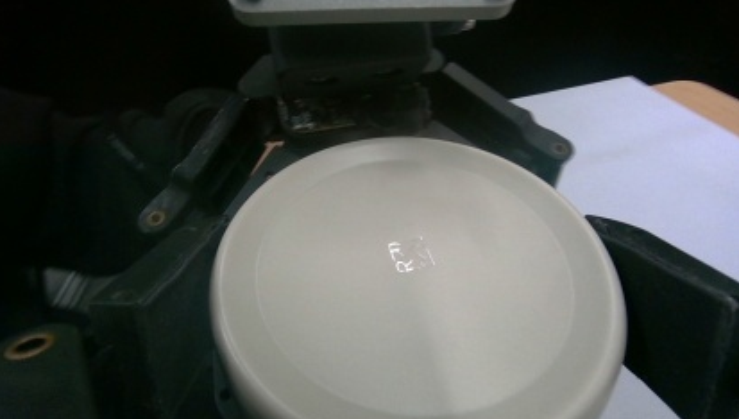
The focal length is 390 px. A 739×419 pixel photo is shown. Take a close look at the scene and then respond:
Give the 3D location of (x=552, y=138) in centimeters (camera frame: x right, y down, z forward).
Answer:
(6.1, -2.4, 13.0)

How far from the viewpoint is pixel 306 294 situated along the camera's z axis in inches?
2.82

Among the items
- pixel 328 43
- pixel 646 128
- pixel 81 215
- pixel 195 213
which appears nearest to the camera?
pixel 328 43

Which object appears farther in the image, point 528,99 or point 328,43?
point 528,99

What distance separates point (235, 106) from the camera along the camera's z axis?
0.129 metres

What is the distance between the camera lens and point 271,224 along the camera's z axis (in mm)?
81

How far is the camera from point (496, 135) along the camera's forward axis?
5.24 inches

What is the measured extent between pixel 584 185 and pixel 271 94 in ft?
1.167

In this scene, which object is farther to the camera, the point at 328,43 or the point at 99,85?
the point at 99,85

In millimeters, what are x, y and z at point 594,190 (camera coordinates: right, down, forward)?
(220, -18, 379)

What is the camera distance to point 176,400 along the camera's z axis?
6.8cm

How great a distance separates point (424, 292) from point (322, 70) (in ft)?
0.208

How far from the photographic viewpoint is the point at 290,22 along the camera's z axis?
0.086m

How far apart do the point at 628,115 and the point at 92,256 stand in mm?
582

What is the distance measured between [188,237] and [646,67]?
50.58 inches

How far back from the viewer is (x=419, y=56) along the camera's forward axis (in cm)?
10.4

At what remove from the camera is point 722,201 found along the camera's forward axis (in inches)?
13.67

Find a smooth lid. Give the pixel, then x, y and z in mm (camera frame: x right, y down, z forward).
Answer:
(419,283), at (10, 14, 74)
